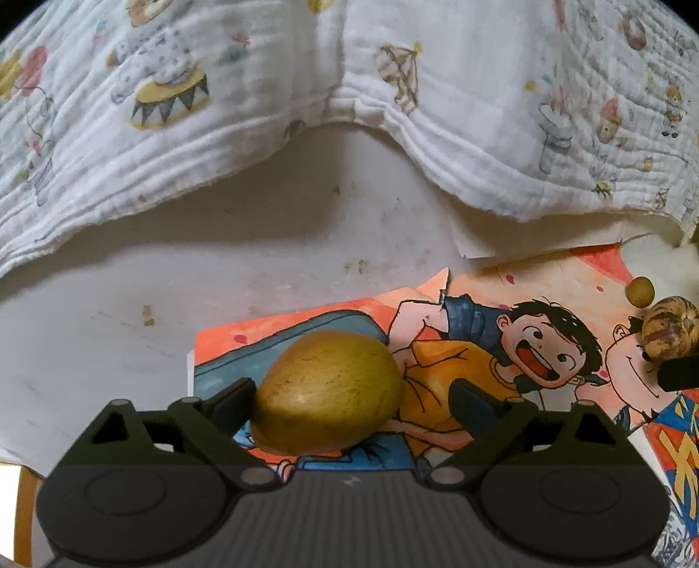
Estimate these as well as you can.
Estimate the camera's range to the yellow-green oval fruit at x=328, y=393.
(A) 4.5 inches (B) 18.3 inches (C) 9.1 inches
A
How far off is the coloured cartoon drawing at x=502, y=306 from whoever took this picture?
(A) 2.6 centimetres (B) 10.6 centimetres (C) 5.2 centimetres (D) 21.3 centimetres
D
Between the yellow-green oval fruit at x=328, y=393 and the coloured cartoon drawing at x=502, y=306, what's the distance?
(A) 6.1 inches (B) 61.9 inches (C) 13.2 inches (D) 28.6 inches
A
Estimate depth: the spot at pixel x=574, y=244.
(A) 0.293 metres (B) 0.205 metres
B
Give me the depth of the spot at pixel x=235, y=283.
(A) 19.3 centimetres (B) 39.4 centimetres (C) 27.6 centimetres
A
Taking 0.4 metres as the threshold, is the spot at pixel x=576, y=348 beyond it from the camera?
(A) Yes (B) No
B
